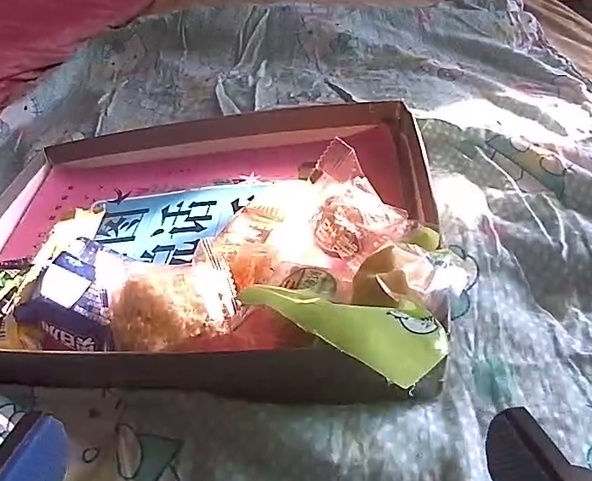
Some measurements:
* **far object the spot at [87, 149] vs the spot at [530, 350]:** the spot at [87, 149]
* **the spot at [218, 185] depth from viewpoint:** 36 cm
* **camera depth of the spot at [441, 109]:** 43 cm
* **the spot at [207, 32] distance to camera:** 65 cm
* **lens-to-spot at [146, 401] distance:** 22 cm
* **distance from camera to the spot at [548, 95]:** 45 cm
